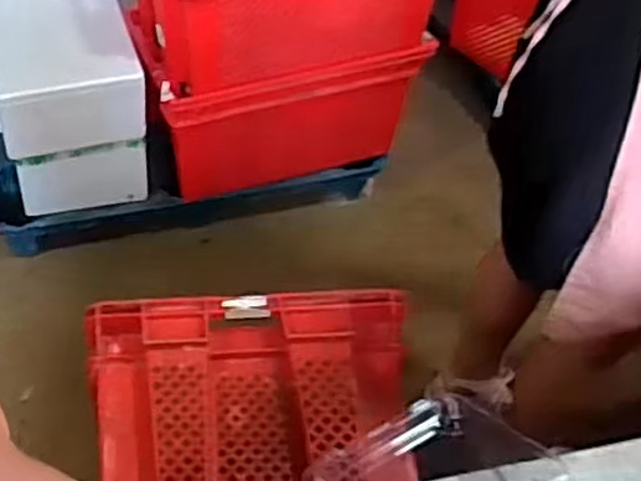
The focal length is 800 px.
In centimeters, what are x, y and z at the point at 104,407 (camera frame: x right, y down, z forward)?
(-26.4, 20.6, 95.9)

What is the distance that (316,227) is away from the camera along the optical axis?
1923 mm

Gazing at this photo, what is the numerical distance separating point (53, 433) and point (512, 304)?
84.1 centimetres

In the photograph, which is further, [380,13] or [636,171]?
[380,13]

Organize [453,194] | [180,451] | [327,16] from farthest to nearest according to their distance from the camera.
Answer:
[453,194]
[327,16]
[180,451]

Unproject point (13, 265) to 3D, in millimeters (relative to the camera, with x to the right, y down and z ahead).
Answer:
(-696, 61, 1725)

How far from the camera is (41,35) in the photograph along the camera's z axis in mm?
1556

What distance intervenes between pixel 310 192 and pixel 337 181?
6.6 cm

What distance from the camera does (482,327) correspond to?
4.869ft

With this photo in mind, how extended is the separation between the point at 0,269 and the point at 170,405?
970mm

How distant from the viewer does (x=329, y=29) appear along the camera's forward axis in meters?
1.556

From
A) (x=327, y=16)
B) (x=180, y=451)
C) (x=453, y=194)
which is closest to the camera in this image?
(x=180, y=451)

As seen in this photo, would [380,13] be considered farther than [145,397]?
Yes

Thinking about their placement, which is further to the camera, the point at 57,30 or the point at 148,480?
the point at 57,30

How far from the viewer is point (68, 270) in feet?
5.754

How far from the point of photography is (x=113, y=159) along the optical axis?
160.3cm

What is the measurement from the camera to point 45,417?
1.450m

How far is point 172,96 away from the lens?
153.6 centimetres

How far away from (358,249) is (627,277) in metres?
0.971

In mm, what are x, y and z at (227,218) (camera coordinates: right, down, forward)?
(-213, -49, 1819)

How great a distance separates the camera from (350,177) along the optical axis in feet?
6.143

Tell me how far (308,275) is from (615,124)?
1126 mm

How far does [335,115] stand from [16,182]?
2.283 ft
